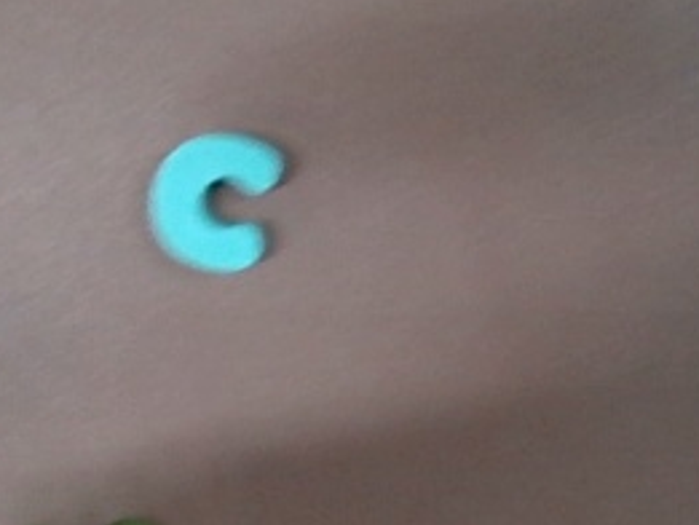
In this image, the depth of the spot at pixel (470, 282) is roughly 0.199 metres.
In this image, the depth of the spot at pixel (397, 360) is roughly 0.200 metres.
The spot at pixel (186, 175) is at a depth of 0.191 metres.
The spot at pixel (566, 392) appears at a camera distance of 0.201 metres.
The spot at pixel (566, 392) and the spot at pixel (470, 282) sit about 0.028 metres from each other.
